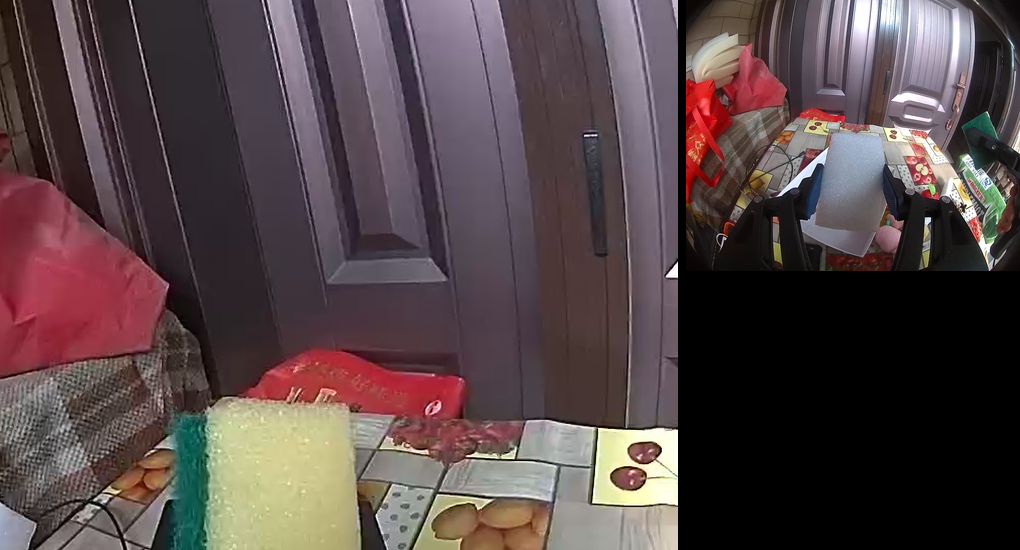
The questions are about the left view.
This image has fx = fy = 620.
depth from camera for the surface at (153, 294)
Round it.
80 cm

How do the surface at (576, 121) and the surface at (447, 254) compare, which is closer to the camera?
the surface at (576, 121)

Compute the norm of the vector from the surface at (495, 540) to the surface at (153, 294). Round it.
53 cm

What is the depth value of the surface at (377, 358)? Round it.
105 cm

